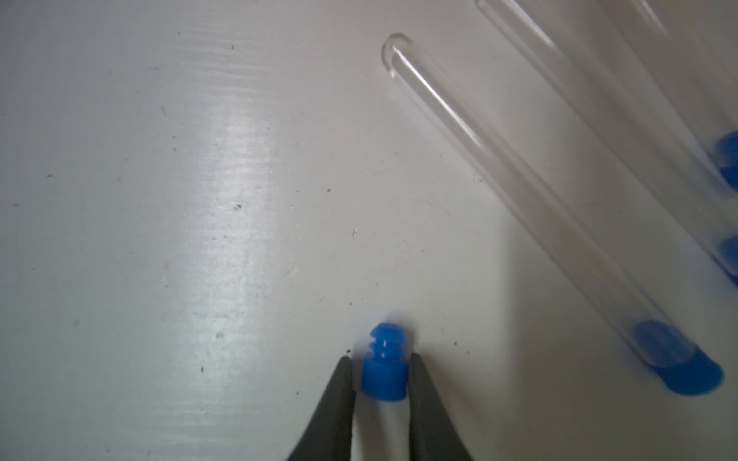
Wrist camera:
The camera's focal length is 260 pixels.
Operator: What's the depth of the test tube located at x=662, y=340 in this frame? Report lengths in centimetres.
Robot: 10.2 centimetres.
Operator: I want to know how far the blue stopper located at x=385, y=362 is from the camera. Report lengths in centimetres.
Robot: 9.0 centimetres.
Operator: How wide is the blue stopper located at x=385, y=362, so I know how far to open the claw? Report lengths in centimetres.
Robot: 1.6 centimetres.
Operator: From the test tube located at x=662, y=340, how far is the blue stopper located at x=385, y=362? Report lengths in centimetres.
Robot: 11.1 centimetres.
